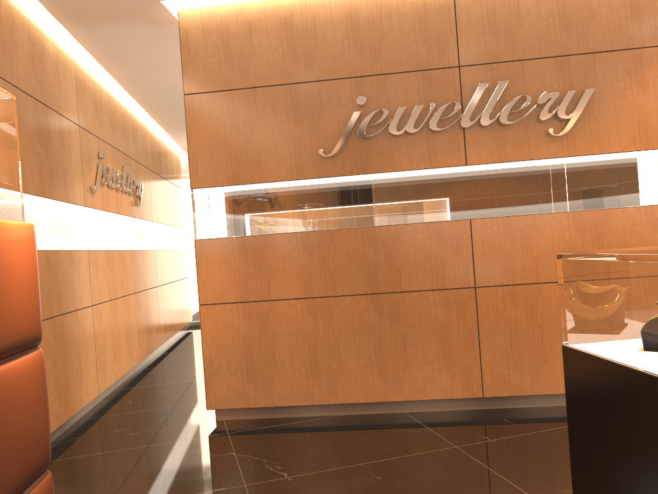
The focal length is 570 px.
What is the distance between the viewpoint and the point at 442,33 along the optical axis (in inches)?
169

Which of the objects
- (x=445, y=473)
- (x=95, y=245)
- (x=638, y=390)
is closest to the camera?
(x=638, y=390)

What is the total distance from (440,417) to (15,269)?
315cm

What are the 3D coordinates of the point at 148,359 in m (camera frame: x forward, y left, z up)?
(7.47, 2.36, -1.48)

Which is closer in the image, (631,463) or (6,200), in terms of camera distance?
(631,463)

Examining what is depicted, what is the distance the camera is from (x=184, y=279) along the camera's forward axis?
33.7 ft

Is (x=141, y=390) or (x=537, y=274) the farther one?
(x=141, y=390)

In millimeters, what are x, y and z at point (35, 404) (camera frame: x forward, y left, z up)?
(2117, 1090, -584)

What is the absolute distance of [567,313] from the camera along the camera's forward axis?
2281 millimetres

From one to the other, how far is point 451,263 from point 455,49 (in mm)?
1611

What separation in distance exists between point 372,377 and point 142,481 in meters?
1.78

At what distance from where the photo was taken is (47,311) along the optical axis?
4.26 metres

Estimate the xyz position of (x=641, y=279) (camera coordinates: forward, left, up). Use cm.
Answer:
(179, -98, -10)

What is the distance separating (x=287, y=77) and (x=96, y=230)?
254 centimetres

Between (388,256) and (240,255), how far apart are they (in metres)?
1.16

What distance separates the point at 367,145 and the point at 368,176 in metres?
0.24

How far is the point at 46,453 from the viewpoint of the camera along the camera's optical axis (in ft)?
7.20

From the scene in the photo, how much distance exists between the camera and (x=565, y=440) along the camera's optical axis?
3577 millimetres

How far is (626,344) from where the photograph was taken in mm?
1899

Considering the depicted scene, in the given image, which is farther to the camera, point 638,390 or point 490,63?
point 490,63

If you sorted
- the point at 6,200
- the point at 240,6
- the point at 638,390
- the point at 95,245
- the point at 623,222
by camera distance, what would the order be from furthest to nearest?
the point at 95,245, the point at 240,6, the point at 623,222, the point at 6,200, the point at 638,390

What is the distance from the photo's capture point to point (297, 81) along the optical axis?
441 centimetres

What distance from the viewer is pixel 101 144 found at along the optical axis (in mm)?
5896
